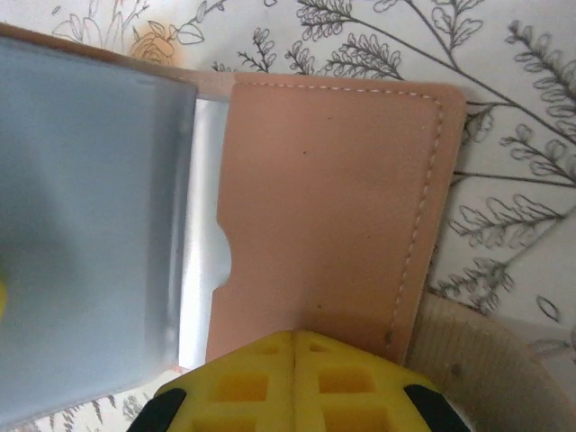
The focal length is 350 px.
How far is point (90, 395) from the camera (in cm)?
9.8
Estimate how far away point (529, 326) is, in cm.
6.6
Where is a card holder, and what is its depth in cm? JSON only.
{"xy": [333, 199], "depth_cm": 8.1}
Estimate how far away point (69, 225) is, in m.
0.09
